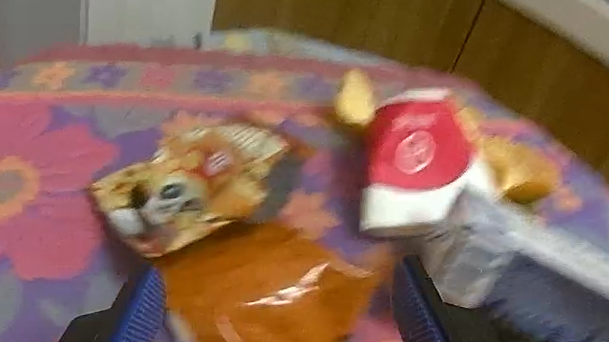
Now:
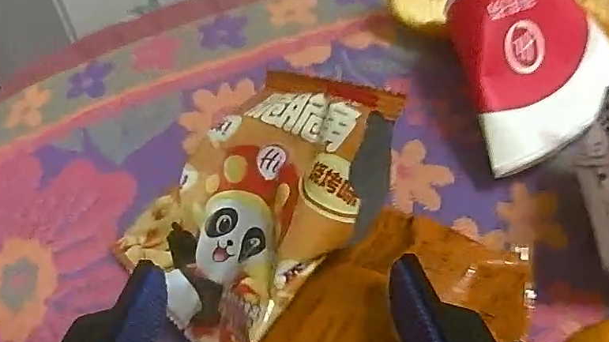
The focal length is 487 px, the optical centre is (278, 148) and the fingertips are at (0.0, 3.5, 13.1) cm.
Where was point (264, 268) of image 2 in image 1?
[191, 217]
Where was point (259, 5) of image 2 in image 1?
[246, 71]
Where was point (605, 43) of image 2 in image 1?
[483, 171]
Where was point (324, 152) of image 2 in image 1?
[254, 161]
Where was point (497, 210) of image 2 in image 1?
[358, 254]
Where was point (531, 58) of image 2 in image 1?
[418, 161]
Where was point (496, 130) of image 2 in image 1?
[373, 200]
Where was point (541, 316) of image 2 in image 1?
[370, 326]
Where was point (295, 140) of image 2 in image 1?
[238, 152]
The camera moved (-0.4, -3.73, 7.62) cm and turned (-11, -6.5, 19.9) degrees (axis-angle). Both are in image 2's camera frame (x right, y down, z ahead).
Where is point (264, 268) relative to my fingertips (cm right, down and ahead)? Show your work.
Same point in image 1: (191, 217)
Lens distortion: small
Corrected for the turn = (191, 217) rotated by (11, 6.5, -19.9) degrees = (259, 140)
Parallax in y = 140 − 268 = -128 px
Pixels from centre = 140 − 148 = -8 px
Depth = (focal length × move down − pixels from centre × move ahead) ÷ parallax = (487 × (-3.73) − (-8) × 7.62) ÷ (-128) = (-1816.51 − (-60.96)) ÷ (-128) = -1755.55 ÷ (-128) = 13.7 cm
Right of the camera = (x − centre x) × depth ÷ focal length = (264 − 278) × 13.7 ÷ 487 = -0.4 cm
Down from the camera = (y − centre y) × depth ÷ focal length = (268 − 148) × 13.7 ÷ 487 = 3.4 cm
From the fingertips = (right, down, depth) − fingertips = (-0.4, 3.4, 13.7) − (0.0, 3.5, 13.1) = (-0.4, -0.1, 0.6) cm
Between the fingers? maybe
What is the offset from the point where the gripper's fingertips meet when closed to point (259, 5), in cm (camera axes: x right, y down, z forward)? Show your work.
Same point in image 1: (246, 71)
Lens distortion: too large to triangulate
Estimated depth ≈ 26.6 cm
Right of the camera ≈ -1.1 cm
Down from the camera ≈ -8.1 cm
From the fingertips = (right, down, depth) − fingertips = (-1.1, -8.1, 26.6) − (0.0, 3.5, 13.1) = (-1.1, -11.6, 13.5) cm
Between the fingers? no
